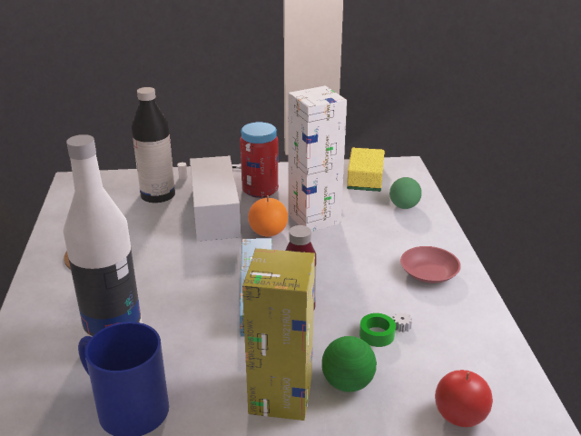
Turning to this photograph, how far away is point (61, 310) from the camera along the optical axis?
99.2 cm

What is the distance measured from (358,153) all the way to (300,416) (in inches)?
25.24

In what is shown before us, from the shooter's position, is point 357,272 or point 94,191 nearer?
point 94,191

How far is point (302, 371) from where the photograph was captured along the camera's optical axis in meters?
0.775

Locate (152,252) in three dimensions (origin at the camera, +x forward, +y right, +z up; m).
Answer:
(1.118, -0.225, -0.055)

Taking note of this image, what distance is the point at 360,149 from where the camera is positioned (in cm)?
134.8

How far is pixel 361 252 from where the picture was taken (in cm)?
111.6

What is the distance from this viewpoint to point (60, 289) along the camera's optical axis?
3.391 ft

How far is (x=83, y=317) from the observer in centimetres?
87.6

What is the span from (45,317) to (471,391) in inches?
23.25

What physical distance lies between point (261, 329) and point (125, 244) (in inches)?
8.29

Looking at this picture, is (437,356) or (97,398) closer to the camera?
(97,398)

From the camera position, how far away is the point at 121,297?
0.859m

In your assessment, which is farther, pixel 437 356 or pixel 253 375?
pixel 437 356

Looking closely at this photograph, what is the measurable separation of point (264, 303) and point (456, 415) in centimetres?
25.8

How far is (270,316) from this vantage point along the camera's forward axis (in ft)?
2.428

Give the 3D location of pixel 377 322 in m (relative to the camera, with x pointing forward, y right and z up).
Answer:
(0.956, 0.121, -0.146)
